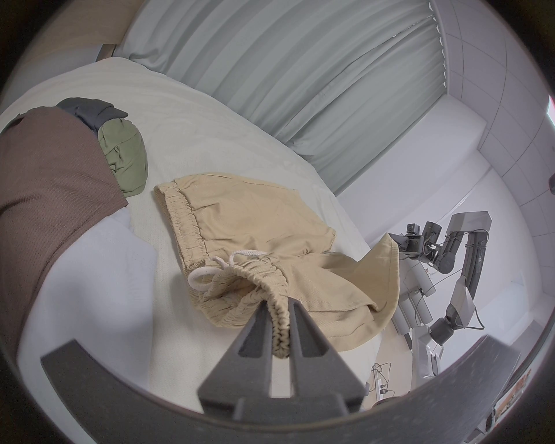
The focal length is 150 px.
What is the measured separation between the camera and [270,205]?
0.337 m

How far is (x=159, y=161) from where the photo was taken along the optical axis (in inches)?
8.04

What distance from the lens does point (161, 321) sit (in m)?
0.102

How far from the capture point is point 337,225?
0.701 m

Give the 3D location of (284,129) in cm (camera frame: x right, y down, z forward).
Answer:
(5.6, -80.4, 116.4)

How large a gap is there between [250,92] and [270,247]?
1.140 meters

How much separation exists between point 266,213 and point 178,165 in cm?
19.2

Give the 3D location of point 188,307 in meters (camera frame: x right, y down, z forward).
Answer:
(-0.093, 0.088, 0.129)

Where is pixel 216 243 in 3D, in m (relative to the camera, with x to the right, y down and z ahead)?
(-0.077, 0.027, 0.180)

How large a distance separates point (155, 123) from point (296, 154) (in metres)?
1.302

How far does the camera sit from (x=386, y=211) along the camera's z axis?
1.886m

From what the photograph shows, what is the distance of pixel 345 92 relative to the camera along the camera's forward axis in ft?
3.164

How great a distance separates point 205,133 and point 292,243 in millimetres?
397

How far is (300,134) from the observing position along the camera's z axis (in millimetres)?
1281

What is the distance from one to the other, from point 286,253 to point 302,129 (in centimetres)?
138.5

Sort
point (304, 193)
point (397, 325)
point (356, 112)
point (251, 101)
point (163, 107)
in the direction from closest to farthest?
point (163, 107), point (304, 193), point (251, 101), point (356, 112), point (397, 325)

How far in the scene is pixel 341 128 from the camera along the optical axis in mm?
1286

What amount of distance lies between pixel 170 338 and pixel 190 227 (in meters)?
0.123

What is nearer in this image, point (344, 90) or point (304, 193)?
point (304, 193)

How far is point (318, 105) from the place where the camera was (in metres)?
1.023

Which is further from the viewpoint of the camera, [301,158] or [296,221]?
[301,158]

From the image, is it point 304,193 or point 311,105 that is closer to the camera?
point 304,193

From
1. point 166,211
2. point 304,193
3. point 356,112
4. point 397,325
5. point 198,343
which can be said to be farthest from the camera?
point 397,325
